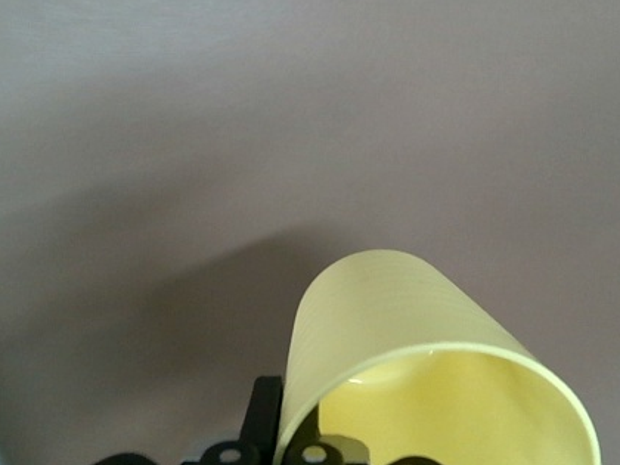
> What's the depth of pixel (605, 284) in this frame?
334mm.
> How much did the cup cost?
Can't tell from the photo.
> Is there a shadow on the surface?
Yes, there is a dark shadow on the surface.
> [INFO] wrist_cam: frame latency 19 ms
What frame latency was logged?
The logged frame latency was 19 ms.
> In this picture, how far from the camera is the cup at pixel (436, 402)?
198mm.
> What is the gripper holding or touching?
A pale yellow cup.
